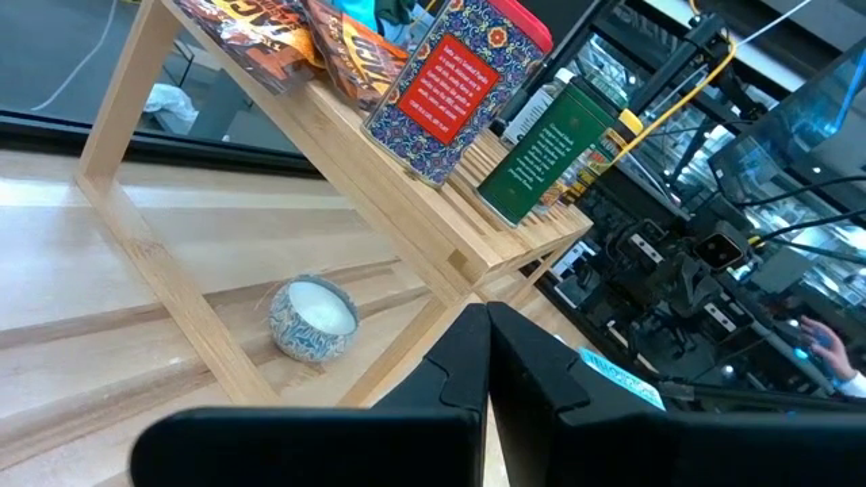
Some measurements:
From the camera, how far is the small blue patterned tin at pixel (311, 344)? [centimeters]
29.2 cm or so.
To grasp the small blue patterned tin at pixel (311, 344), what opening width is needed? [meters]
Maybe 0.063 m.
